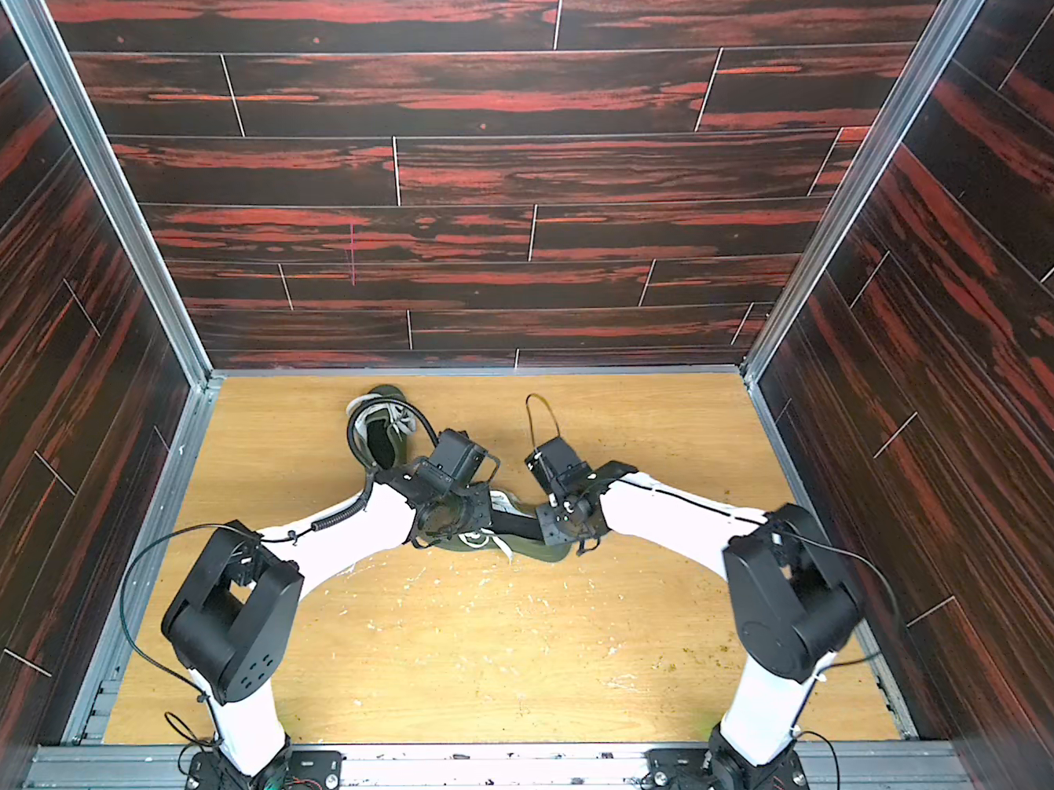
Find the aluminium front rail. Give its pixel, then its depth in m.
(602, 781), 0.765 m
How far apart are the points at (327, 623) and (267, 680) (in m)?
0.394
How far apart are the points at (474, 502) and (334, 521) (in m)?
0.294
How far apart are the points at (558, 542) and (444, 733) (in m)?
0.309
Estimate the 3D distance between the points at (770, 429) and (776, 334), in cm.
19.5
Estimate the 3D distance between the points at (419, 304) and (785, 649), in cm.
83.1
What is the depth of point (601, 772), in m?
0.774
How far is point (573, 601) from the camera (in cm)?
91.2
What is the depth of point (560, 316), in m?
1.131
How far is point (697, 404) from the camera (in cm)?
117.4
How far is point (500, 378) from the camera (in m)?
1.227
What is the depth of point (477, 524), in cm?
80.6
